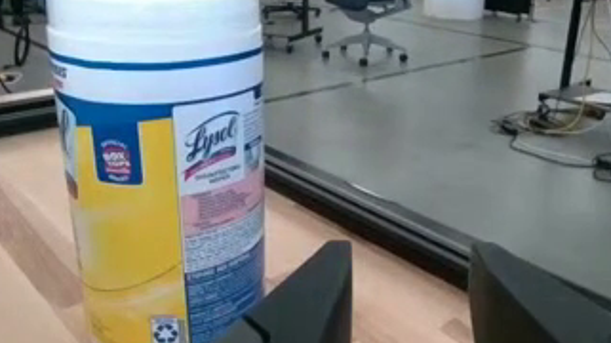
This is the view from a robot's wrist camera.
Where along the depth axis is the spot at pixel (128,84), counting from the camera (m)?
0.3
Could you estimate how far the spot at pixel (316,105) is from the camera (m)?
3.9
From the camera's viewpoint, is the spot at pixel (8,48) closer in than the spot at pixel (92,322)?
no
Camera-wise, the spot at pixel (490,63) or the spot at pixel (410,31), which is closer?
spot at pixel (490,63)
